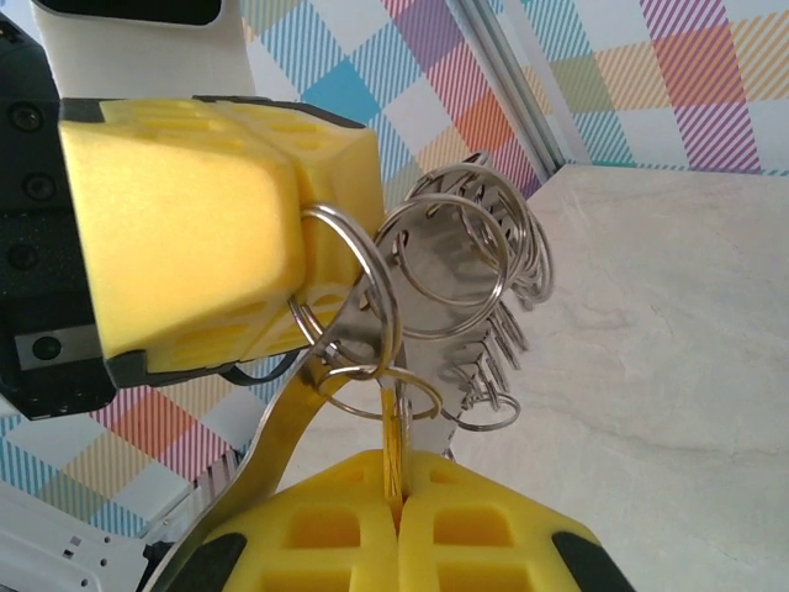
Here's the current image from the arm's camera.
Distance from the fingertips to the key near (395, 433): 2cm.
